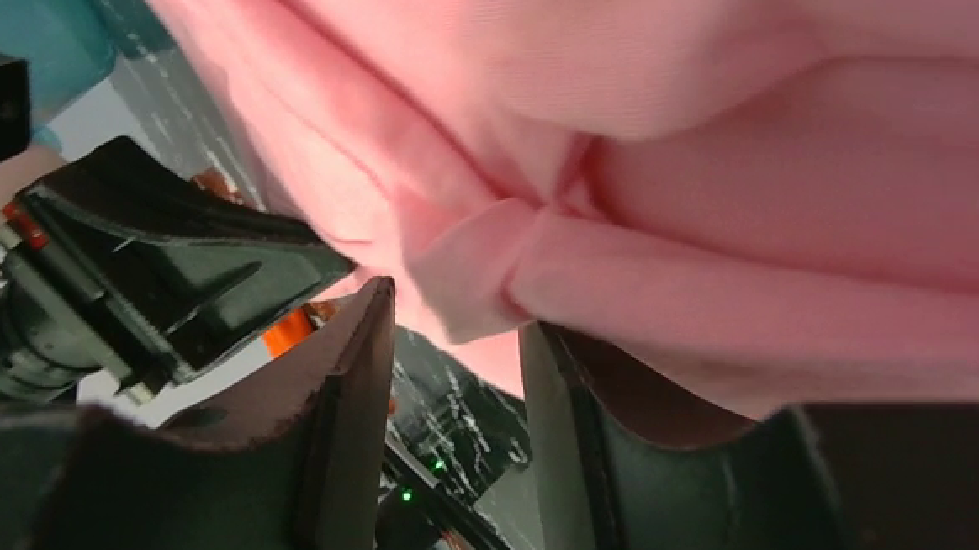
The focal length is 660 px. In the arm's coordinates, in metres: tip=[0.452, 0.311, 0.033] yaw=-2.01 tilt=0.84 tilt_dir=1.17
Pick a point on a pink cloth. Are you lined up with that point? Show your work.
Pink cloth: at (626, 68)
Where the gripper would land if lowered vertically: (494, 260)
Offset right in the image ≈ 0.024 m
Offset up in the image ≈ 0.072 m
Image right, in the arm's axes = (cos(yaw), sin(yaw)) = (cos(-2.01), sin(-2.01)) = (-0.425, -0.905)
Image up, in the arm's axes = (-sin(yaw), cos(yaw)) = (0.905, -0.425)
Move = offset right · image right + offset up · image up = 0.024 · (-0.425, -0.905) + 0.072 · (0.905, -0.425) = (0.055, -0.052) m
New position = tip + move = (0.452, 0.311) + (0.055, -0.052) = (0.507, 0.259) m
Distance to move = √(0.055² + (-0.052)²) = 0.076 m
Lined up (within 0.02 m)? 0.076 ≥ 0.02, so no
